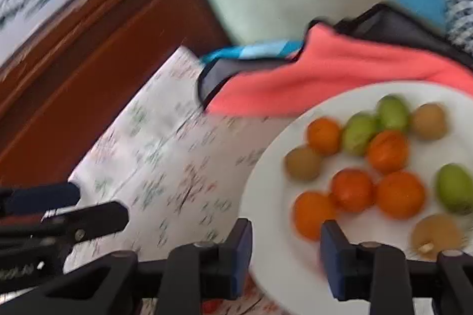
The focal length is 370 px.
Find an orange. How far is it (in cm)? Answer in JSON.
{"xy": [400, 191], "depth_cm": 21.9}
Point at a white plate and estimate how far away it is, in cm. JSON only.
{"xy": [286, 263], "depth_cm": 23.8}
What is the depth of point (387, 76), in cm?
31.2
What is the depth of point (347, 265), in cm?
9.7
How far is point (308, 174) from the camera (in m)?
0.27
